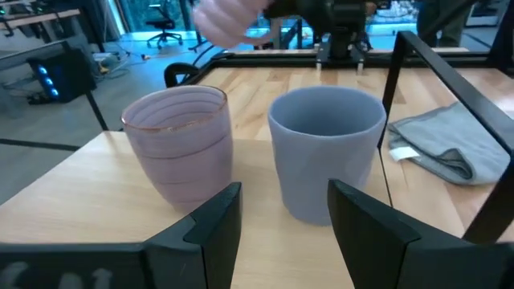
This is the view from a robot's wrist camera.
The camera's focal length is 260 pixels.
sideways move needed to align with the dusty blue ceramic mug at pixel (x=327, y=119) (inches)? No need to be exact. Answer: Right 2 inches
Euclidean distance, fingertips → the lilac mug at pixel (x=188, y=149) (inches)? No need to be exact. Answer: 4 inches
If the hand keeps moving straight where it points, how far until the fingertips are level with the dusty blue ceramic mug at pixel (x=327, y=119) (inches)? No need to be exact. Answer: 6 inches
